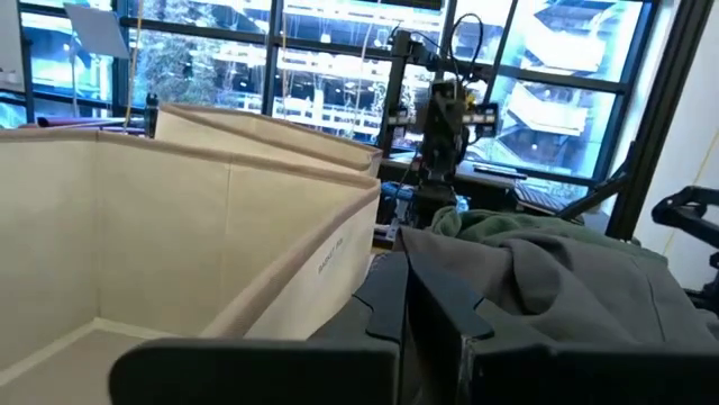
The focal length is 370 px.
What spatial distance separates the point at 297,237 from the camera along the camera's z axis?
1.077 feet

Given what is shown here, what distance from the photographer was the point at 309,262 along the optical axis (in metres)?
0.134

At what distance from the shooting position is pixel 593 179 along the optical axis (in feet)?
9.438

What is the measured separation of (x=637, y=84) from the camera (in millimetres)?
2608

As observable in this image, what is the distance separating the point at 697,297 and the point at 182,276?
90.6cm

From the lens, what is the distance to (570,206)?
2.433ft

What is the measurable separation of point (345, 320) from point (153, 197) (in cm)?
34.6

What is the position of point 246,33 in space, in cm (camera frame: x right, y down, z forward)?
(-99.4, -147.5, 309.2)

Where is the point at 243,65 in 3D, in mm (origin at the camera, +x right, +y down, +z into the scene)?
(-1044, -1220, 3160)

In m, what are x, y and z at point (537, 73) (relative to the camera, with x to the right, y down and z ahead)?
(1.355, -1.023, 2.800)

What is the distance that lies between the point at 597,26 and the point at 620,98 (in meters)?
0.561

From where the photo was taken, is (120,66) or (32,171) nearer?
(32,171)

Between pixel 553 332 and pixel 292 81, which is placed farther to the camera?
pixel 292 81

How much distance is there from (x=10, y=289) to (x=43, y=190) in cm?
8.2

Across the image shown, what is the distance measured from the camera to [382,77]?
303.6 cm

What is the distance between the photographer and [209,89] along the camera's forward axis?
324.6 centimetres

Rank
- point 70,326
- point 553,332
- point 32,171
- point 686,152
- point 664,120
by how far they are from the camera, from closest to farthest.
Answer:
1. point 553,332
2. point 32,171
3. point 70,326
4. point 664,120
5. point 686,152

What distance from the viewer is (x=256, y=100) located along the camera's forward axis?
10.543 ft

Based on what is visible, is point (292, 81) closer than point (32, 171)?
No

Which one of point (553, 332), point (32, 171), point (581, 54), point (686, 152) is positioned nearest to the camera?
point (553, 332)

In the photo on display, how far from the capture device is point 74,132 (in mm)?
322

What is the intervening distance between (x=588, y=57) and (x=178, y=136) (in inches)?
123.72

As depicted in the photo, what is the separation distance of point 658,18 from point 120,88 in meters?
4.308
